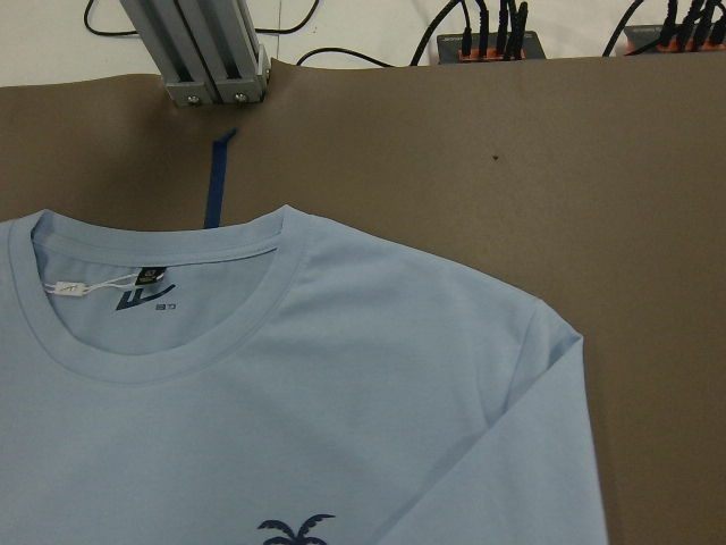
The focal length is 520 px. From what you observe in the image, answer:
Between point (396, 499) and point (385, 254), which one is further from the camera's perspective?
point (385, 254)

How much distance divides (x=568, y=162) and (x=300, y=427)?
237 mm

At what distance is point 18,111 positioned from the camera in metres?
0.38

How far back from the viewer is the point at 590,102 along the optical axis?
1.178 ft

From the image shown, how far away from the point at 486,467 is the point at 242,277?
7.02 inches

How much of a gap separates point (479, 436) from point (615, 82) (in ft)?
0.85

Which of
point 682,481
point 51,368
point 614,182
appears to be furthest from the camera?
point 614,182

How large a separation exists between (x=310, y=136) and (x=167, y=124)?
0.10 m

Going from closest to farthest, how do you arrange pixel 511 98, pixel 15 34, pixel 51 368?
pixel 51 368, pixel 511 98, pixel 15 34

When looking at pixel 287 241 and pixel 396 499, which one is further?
pixel 287 241

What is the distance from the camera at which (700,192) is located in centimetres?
33.1

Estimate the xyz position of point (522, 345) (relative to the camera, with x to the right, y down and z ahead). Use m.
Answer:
(0.091, 0.043, 0.301)

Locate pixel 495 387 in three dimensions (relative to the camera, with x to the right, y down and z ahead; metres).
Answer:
(0.073, 0.065, 0.293)

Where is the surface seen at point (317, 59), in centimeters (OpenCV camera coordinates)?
(-4.7, -20.8, 51.7)

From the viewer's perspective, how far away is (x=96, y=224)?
343mm

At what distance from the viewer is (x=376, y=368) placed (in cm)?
30.1

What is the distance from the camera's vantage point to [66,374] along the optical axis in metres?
0.31

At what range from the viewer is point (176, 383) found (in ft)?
0.99

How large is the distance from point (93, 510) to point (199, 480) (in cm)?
5.8

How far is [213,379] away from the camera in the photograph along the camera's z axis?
0.993 feet

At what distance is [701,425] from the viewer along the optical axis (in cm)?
28.1

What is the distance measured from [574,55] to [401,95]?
225mm

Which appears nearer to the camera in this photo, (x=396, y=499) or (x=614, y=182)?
(x=396, y=499)
